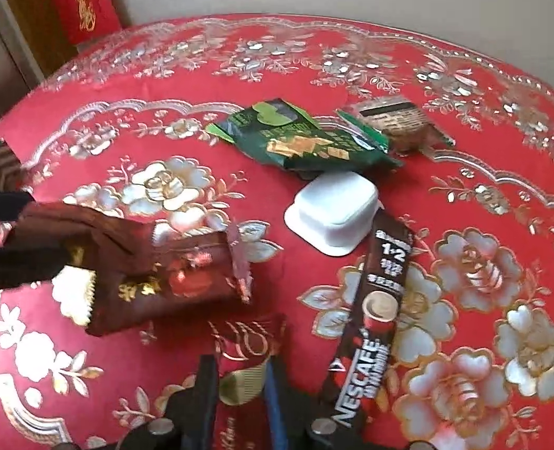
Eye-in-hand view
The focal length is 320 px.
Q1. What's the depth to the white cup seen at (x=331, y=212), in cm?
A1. 16.2 cm

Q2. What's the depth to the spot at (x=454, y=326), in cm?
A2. 13.7 cm

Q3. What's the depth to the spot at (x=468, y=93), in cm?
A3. 28.0 cm

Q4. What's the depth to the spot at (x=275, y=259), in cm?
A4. 16.6 cm

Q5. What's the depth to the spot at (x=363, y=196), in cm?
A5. 16.8 cm

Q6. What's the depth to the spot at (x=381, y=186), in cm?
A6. 19.6 cm

